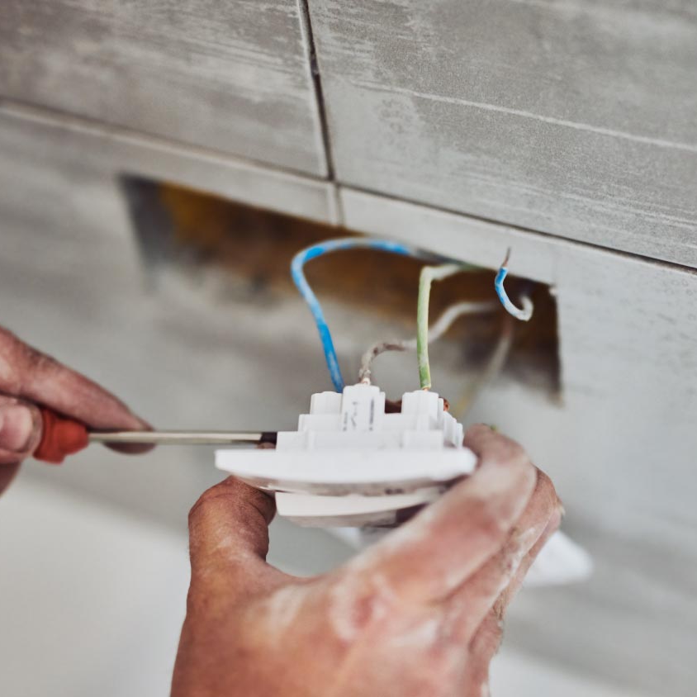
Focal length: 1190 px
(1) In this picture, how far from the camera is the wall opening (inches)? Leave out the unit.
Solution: 20.1
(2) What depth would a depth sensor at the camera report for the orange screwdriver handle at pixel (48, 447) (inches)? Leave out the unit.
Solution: 18.0
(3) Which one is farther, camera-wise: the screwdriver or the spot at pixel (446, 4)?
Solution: screwdriver
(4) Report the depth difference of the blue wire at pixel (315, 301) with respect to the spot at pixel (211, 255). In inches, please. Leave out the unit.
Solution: -4.6
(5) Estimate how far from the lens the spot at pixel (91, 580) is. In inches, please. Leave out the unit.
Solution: 28.0
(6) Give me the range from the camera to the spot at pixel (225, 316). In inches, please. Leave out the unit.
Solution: 21.4
